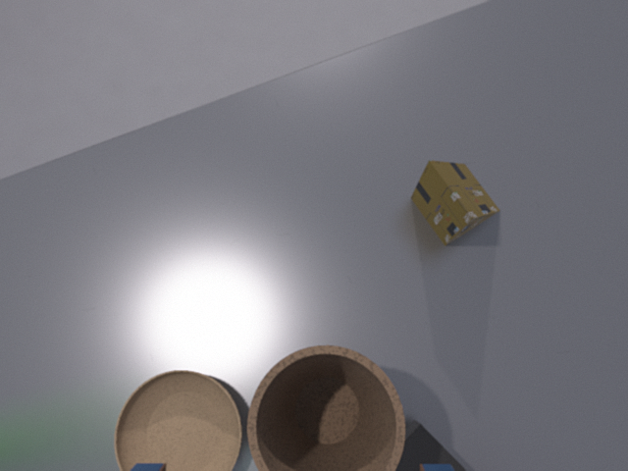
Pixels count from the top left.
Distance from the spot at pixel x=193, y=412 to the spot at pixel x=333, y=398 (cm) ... 9.6 centimeters
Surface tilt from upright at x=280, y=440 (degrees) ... 10°
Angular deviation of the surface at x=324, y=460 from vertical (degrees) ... 11°
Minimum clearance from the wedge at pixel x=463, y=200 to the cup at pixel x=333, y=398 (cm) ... 10.5 centimeters
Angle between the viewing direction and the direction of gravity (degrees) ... 14°
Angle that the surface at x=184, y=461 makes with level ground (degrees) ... 0°
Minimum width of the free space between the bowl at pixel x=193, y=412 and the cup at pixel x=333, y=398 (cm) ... 2.5 centimeters
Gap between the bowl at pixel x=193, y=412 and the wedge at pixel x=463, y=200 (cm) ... 18.3 centimeters
